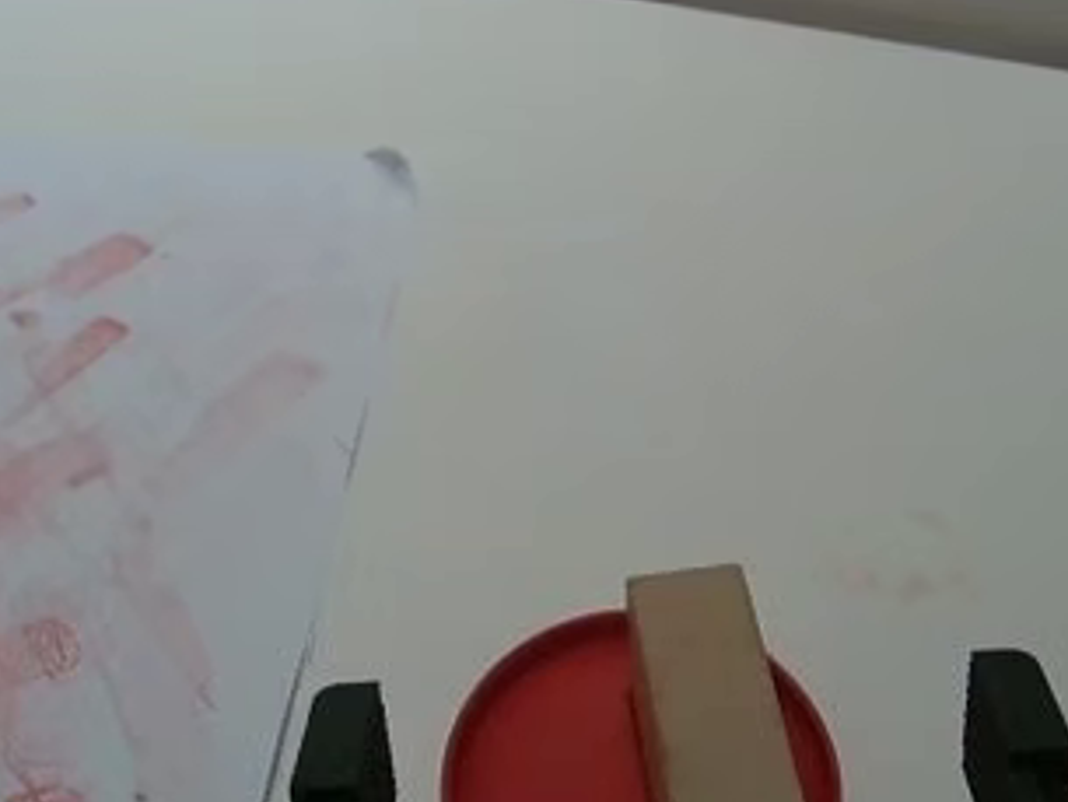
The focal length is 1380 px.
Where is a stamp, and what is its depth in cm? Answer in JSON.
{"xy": [712, 747], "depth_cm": 19.5}
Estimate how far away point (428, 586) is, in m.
0.256
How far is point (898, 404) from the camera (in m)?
0.295
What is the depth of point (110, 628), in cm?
24.6
